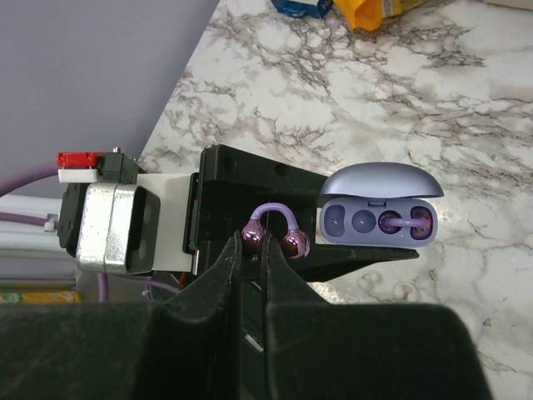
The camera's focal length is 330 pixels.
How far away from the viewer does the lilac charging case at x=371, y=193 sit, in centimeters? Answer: 15.9 centimeters
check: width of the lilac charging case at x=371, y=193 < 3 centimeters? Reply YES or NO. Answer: NO
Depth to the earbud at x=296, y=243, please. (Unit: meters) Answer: 0.141 meters
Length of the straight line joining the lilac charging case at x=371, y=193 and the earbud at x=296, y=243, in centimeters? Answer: 4.7 centimeters
